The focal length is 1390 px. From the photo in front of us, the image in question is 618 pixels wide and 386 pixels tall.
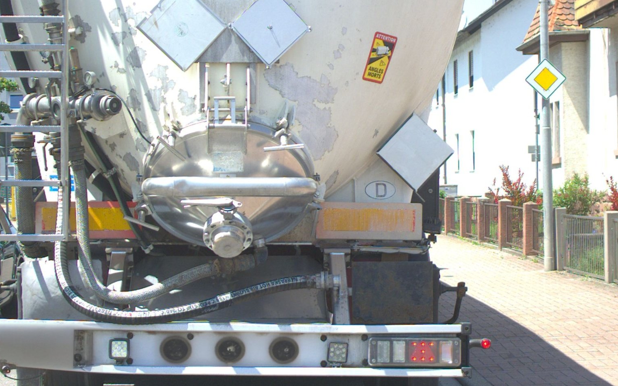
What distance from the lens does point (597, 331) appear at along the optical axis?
40.9 feet

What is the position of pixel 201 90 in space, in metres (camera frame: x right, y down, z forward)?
(-0.51, -0.48, 6.56)

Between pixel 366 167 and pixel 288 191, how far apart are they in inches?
34.5

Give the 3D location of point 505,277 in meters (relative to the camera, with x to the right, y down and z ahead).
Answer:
(2.63, 1.12, 18.70)

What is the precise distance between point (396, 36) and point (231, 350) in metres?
1.72

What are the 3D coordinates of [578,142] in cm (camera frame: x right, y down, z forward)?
(580, -108, 3007)

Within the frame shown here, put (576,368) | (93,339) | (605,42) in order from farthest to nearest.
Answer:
(605,42) → (576,368) → (93,339)

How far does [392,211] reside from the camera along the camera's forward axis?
7.26 m

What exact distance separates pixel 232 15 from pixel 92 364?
5.73ft

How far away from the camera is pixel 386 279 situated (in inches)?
270

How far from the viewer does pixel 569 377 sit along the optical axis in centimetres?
1037

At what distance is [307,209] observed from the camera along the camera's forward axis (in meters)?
6.82

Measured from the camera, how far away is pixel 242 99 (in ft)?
21.3

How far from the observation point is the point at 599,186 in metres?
25.6

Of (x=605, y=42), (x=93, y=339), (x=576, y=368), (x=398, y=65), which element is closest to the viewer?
(x=93, y=339)

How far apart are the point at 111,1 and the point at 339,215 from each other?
1.60 metres

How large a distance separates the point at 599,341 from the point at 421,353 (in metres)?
5.77

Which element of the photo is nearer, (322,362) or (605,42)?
(322,362)

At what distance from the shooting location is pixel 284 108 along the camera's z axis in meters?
6.53

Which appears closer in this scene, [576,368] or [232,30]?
[232,30]

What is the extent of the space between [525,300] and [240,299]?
8.82 metres

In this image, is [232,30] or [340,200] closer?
[232,30]

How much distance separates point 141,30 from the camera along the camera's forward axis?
662 centimetres
